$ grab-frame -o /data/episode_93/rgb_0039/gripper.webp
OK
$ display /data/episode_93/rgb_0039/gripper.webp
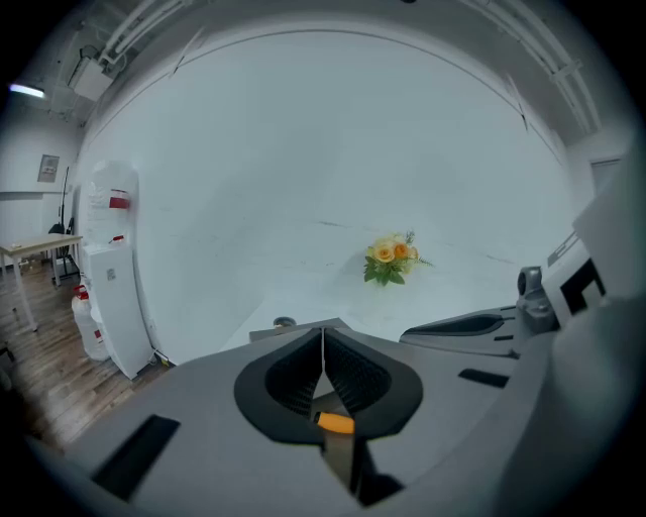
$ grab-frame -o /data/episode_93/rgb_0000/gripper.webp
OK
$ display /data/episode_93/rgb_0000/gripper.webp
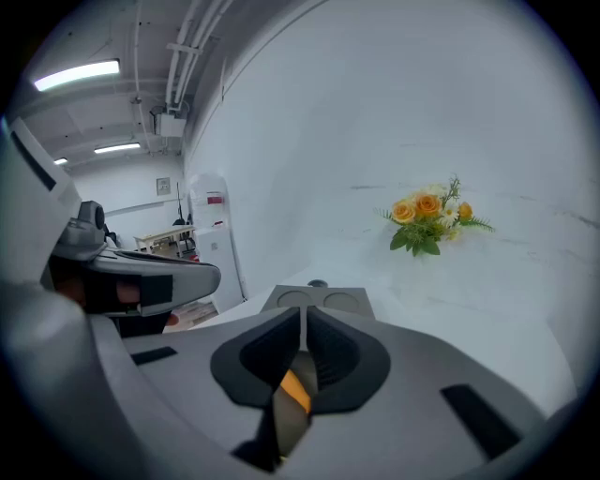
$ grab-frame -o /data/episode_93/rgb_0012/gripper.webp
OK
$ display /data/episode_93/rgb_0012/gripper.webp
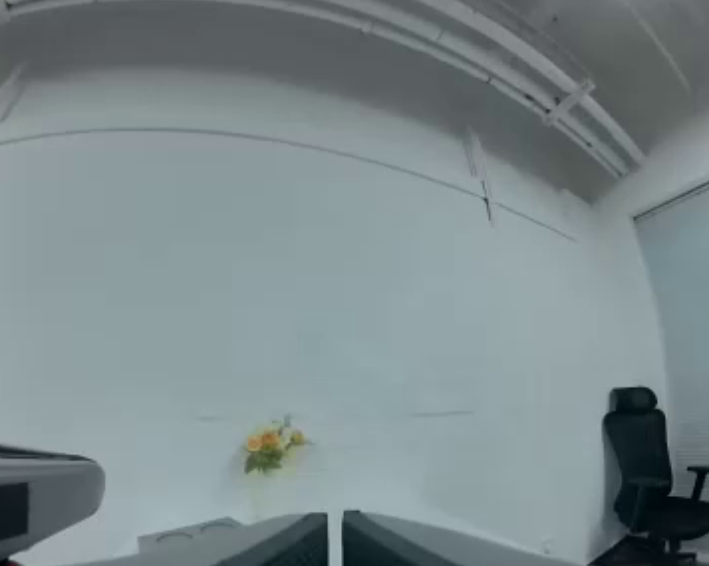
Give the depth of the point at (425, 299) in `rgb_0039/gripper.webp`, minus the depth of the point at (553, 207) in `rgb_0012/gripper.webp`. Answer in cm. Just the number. -144.6
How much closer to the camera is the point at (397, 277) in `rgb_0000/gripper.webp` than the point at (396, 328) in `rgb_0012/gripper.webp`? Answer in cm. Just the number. 71.3
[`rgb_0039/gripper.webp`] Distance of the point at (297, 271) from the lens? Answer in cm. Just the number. 50.2
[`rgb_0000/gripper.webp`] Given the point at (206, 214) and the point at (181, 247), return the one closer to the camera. point at (206, 214)
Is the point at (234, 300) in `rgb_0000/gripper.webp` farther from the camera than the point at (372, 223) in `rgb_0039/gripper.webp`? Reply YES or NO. YES
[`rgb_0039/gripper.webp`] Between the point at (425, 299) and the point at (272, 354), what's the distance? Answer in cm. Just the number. 60.5
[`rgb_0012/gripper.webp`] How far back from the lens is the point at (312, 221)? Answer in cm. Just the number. 112.6
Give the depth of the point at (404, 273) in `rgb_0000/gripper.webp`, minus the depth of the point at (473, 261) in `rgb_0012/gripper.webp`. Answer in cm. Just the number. -103.1
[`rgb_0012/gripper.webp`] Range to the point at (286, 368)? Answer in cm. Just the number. 87.7
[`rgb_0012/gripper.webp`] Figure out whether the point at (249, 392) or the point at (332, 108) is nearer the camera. point at (249, 392)
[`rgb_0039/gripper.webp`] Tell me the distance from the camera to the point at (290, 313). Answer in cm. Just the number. 47.7
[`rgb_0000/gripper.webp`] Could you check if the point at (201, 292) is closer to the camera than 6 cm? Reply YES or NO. NO
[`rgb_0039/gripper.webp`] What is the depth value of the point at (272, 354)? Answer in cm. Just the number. 7.0
